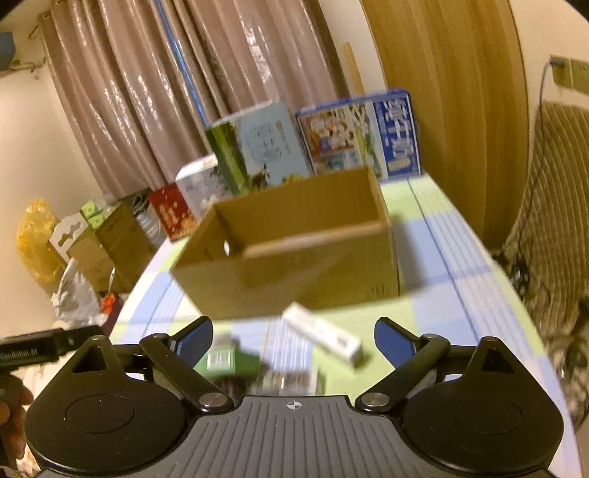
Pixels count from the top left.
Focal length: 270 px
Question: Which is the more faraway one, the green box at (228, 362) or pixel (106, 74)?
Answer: pixel (106, 74)

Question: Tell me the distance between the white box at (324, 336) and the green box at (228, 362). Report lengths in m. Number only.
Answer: 0.121

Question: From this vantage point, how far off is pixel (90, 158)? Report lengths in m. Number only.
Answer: 1.495

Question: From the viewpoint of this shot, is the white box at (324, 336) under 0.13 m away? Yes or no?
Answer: No

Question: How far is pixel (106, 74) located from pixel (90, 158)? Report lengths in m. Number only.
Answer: 0.637

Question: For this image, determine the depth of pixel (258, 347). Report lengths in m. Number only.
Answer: 0.396

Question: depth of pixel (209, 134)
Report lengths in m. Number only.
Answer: 0.573

